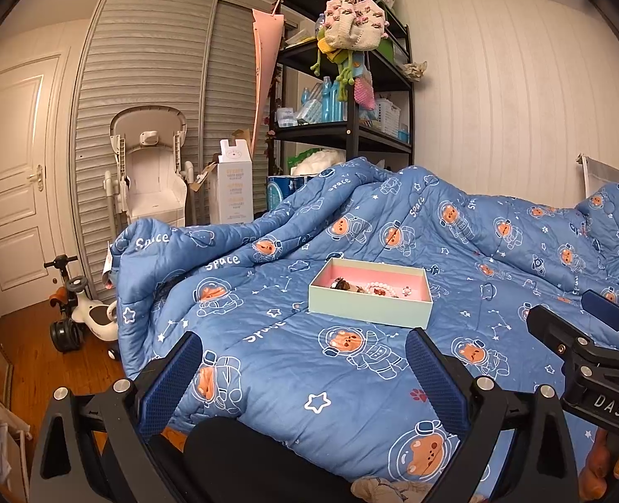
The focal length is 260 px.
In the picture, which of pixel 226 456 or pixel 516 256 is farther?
pixel 516 256

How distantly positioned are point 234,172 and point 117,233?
0.899m

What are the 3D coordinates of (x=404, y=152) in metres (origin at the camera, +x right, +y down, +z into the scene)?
(0.607, -0.630, 1.465)

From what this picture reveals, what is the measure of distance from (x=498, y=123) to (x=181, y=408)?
180.3 centimetres

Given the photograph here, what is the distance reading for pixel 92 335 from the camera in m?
1.017

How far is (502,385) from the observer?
0.730 ft

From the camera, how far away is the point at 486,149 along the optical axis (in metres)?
1.159

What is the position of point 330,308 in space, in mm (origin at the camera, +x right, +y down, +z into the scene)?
(34, 90, 400)

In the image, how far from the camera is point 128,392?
5.8 centimetres

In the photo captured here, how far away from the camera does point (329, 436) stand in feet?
0.642

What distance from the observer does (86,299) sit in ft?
3.354

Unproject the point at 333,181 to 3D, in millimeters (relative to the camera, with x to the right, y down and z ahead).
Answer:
(70, -208, 740)

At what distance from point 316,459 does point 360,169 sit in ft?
2.601

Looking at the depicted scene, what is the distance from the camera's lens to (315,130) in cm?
102.9

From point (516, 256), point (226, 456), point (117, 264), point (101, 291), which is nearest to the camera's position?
point (226, 456)

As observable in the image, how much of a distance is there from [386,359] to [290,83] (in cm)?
237.1

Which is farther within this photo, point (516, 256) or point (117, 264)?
point (516, 256)

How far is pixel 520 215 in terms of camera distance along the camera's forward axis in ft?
1.945

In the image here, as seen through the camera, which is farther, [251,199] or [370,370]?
[251,199]

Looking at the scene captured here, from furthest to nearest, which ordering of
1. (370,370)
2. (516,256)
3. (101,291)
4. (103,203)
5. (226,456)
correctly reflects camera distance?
(101,291) > (103,203) > (516,256) > (370,370) > (226,456)

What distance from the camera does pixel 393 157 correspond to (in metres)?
1.562

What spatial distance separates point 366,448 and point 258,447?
0.382ft

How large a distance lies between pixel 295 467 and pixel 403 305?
0.269 m
